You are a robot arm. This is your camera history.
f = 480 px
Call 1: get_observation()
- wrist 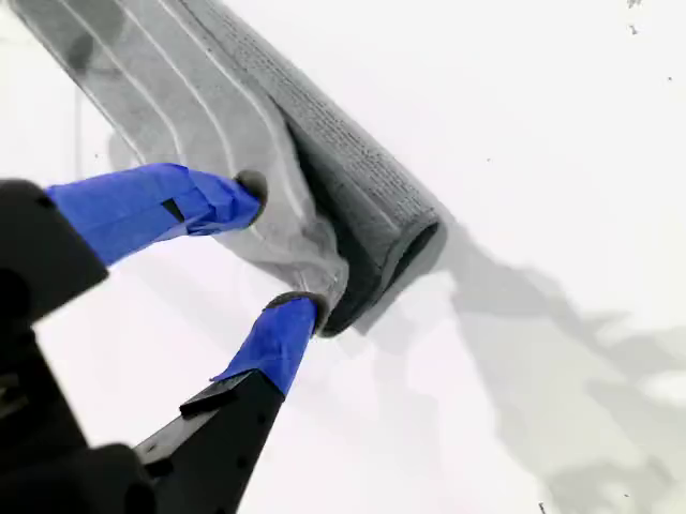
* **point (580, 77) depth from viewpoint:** 175mm
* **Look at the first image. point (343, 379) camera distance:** 249mm
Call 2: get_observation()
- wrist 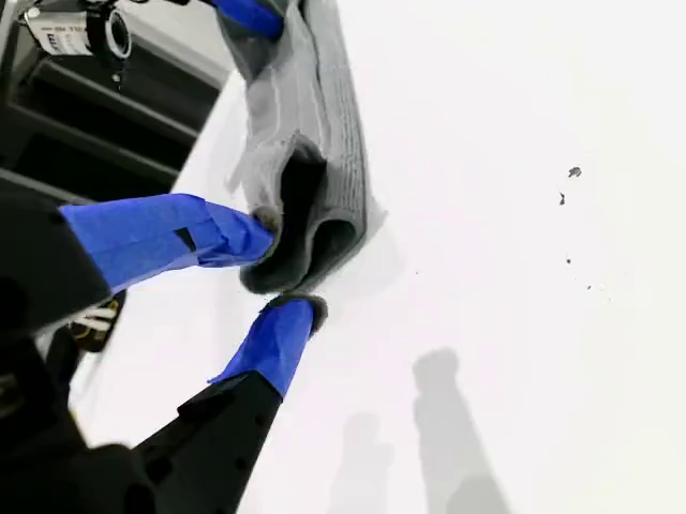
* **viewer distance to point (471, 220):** 184mm
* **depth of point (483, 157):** 189mm
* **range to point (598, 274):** 139mm
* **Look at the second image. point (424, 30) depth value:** 254mm
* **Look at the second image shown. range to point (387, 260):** 214mm
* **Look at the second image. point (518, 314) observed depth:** 155mm
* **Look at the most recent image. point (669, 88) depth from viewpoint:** 137mm
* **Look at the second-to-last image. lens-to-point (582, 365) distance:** 190mm
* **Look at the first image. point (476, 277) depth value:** 209mm
